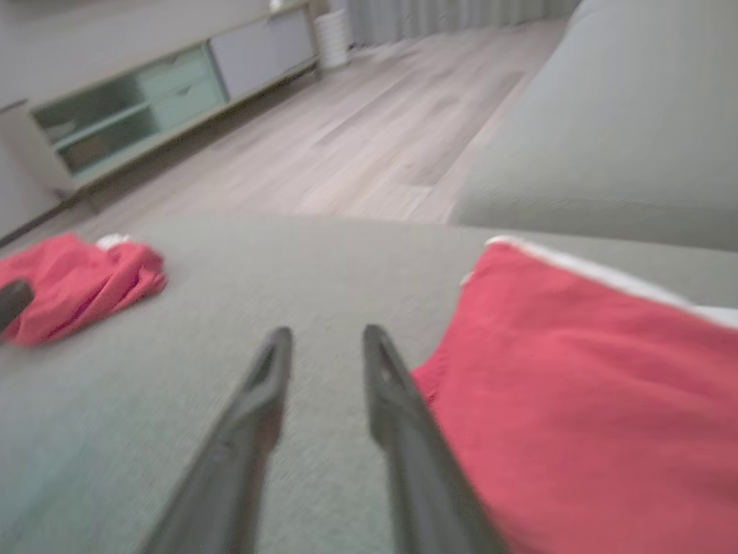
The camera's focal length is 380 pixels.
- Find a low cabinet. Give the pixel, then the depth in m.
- x=154, y=108, 1.8 meters
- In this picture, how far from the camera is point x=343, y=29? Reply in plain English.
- Roughly 3.1 meters.
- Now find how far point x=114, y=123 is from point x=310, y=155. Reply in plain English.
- About 1.1 meters apart.
